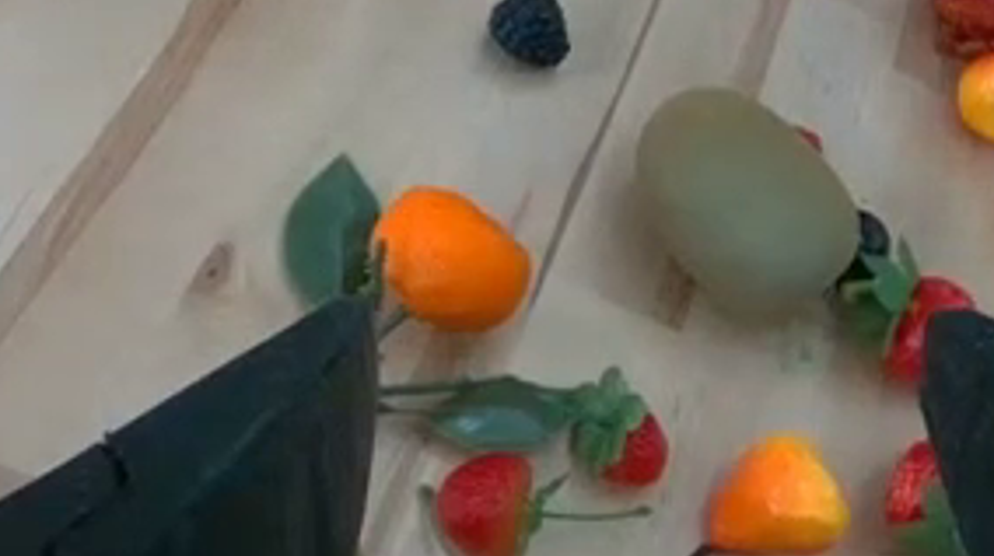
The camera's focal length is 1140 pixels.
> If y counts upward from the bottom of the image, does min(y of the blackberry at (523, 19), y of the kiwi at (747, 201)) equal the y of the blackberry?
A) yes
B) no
B
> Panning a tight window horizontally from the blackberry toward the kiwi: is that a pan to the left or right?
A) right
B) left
A
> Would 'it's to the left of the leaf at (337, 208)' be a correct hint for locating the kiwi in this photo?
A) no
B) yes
A
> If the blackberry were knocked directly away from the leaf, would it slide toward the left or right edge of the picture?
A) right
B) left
A
